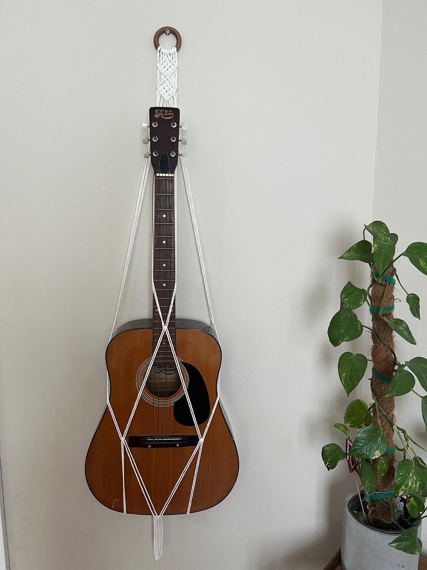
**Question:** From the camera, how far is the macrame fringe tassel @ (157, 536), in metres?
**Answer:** 1.472 metres

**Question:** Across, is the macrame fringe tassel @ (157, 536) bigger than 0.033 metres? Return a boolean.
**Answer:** False

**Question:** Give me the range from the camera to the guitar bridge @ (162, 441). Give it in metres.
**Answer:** 1.345 metres

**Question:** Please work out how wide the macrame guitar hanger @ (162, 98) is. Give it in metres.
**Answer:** 0.230 metres

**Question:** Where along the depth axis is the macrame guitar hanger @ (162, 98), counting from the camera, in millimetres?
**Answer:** 1348 millimetres

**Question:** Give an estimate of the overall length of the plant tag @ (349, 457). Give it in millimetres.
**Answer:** 82 millimetres

